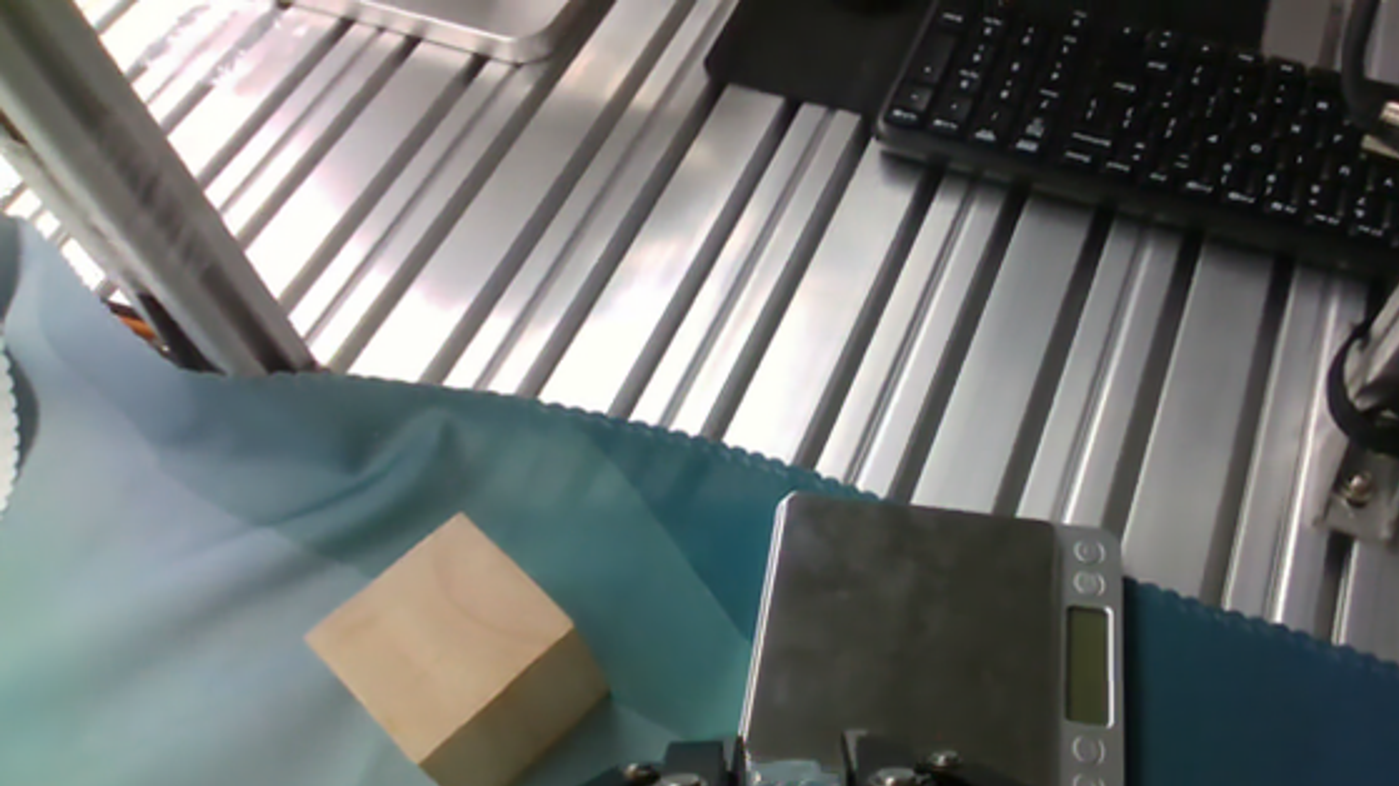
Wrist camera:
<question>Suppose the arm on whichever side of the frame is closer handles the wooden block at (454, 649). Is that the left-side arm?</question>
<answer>yes</answer>
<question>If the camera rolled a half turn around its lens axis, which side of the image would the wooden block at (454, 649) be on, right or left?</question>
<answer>right</answer>
